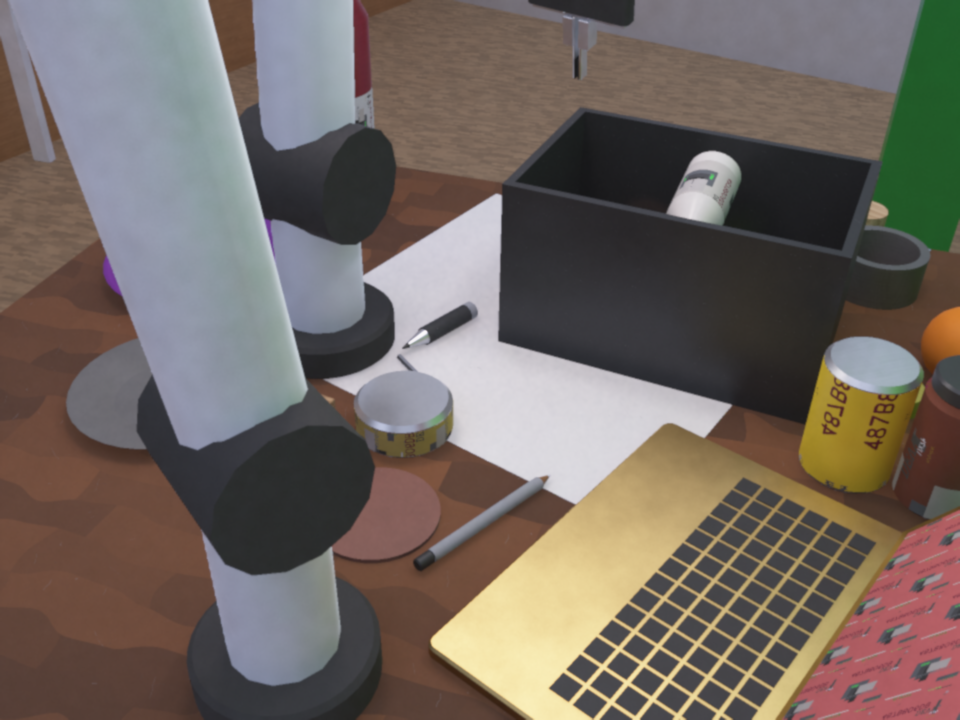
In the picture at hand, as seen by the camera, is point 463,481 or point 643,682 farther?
point 463,481

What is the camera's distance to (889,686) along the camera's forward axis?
0.548 metres

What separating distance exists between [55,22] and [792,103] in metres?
3.711

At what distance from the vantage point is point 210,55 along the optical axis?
1.311 feet

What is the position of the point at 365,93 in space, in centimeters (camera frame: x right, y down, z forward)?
(-12.6, -29.3, 109.5)

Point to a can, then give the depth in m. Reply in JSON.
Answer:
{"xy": [859, 414], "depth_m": 0.763}

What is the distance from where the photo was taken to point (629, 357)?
3.033 feet

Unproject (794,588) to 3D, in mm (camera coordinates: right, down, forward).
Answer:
(225, 163, 712)

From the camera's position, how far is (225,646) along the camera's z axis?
0.640 meters

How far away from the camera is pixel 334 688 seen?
2.018 ft

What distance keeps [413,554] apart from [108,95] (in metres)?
0.457

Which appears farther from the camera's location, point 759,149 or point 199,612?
point 759,149

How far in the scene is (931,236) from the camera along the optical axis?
2705 mm

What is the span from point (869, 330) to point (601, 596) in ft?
1.551

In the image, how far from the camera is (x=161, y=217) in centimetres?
41.5

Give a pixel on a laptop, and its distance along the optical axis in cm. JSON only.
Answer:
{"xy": [716, 603], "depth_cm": 70.1}

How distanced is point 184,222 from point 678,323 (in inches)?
21.73

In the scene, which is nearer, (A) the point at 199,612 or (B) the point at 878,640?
(B) the point at 878,640

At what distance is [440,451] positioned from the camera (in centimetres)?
84.9
